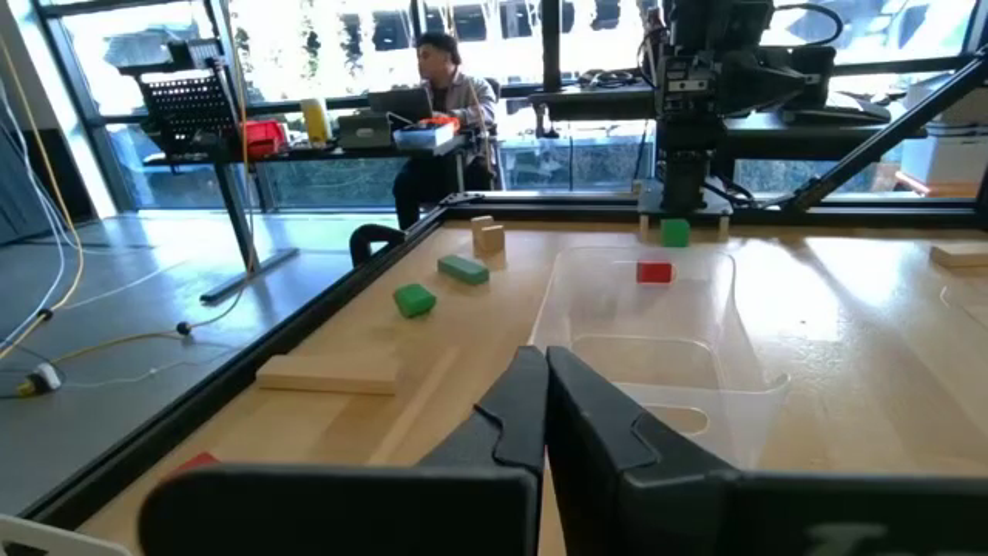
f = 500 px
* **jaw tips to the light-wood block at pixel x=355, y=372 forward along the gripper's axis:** 259 millimetres
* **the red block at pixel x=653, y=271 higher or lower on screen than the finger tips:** higher
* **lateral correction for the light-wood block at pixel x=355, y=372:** 126 millimetres to the left
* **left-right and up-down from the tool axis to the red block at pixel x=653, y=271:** 120 millimetres to the right; 79 millimetres down
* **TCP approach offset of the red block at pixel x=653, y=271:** 304 millimetres
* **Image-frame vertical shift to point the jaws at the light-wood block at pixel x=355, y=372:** down
